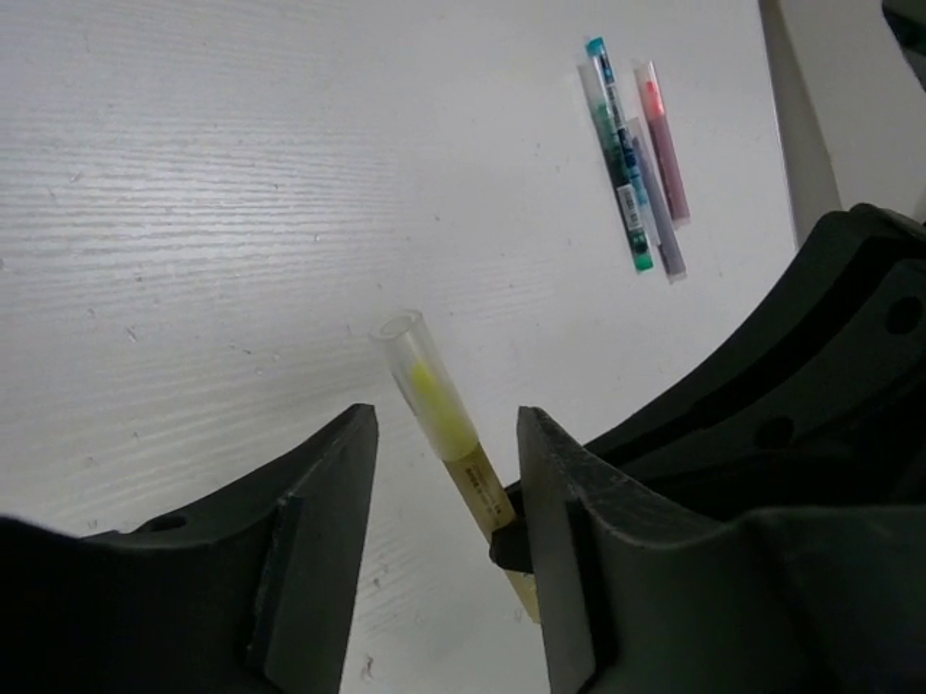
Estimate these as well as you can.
Q1. Is the light-blue pen at pixel (596, 49) less than 40 cm from where the fingers end? Format: JSON
A1. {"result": true}

Q2. How much further along its pointing direction must the tool tip go to reach the level of the pink pen at pixel (654, 109), in centimeters? Format: JSON
A2. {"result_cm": 31.3}

Q3. Operator check: the pink pen at pixel (654, 109) left or right of TCP? Format: JSON
A3. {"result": "right"}

